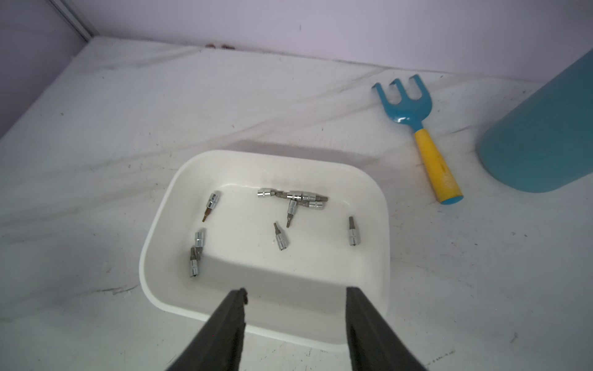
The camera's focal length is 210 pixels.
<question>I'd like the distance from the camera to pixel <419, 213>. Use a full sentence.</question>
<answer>Looking through the camera, pixel <419, 213> is about 10.7 in away.</answer>
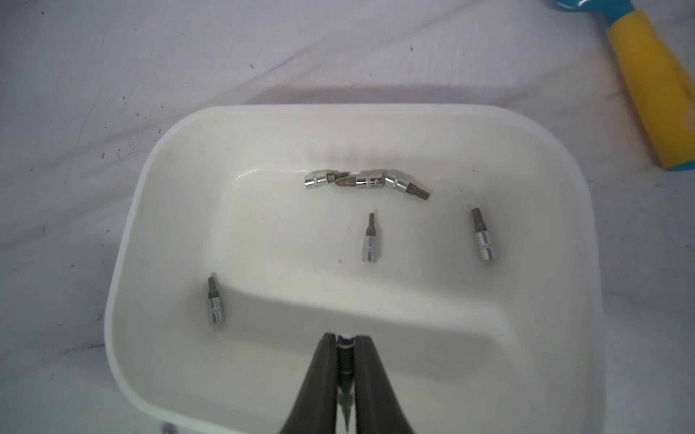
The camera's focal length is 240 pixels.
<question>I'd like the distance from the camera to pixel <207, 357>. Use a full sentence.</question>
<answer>Looking through the camera, pixel <207, 357> is about 6.8 in away.</answer>
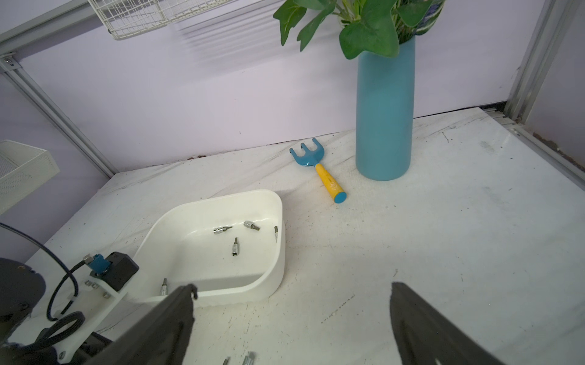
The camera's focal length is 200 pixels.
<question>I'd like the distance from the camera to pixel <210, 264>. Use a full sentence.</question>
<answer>Looking through the camera, pixel <210, 264> is about 14.1 in away.</answer>
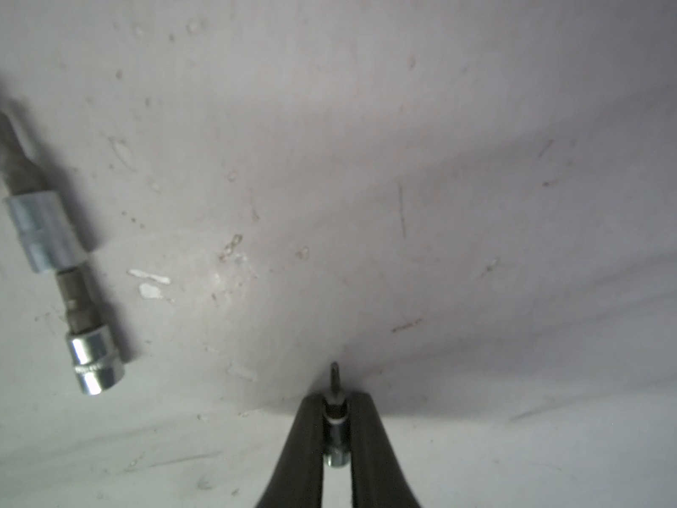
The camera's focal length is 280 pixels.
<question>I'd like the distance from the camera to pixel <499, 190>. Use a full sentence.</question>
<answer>Looking through the camera, pixel <499, 190> is about 2.9 in away.</answer>
